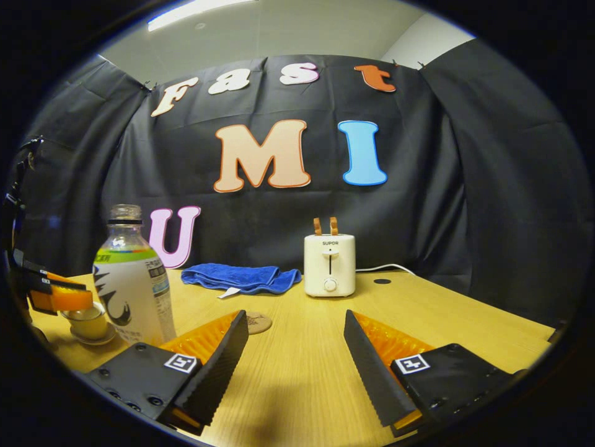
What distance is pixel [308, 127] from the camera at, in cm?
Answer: 71.3 cm
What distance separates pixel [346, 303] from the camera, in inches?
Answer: 16.2 in
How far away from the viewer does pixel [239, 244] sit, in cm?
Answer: 75.9 cm
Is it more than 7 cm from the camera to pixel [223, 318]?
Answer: Yes
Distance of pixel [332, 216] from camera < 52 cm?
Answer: No
